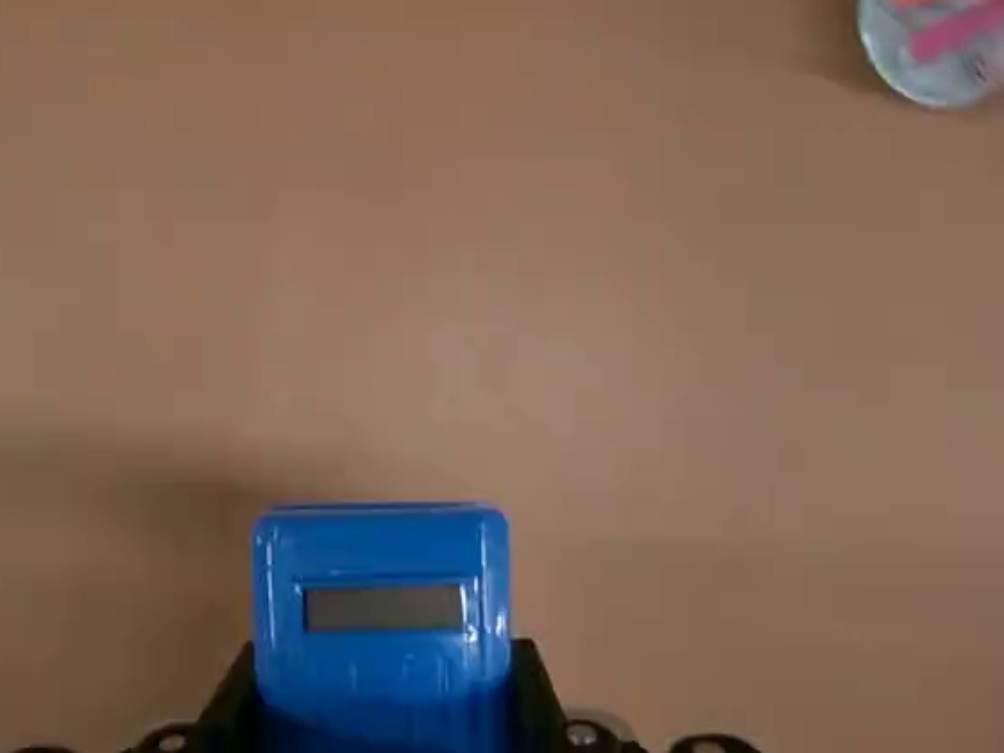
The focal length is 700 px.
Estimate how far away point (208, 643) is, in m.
0.297
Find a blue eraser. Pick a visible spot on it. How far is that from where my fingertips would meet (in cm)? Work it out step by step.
Where the fingertips would meet: at (395, 664), depth ≈ 15.6 cm
Blue eraser: at (382, 607), depth ≈ 13.2 cm
Forward = object depth − fingertip depth = 13.2 − 15.6 = -2.4 cm
Right of the fingertips ≈ -0.1 cm
Down from the fingertips ≈ -1.9 cm
Straight-line distance = √(forward² + right² + down²) = √((-2.4)² + (-0.1)² + (-1.9)²) = 3.1 cm
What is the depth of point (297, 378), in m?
0.303
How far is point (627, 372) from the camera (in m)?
0.317
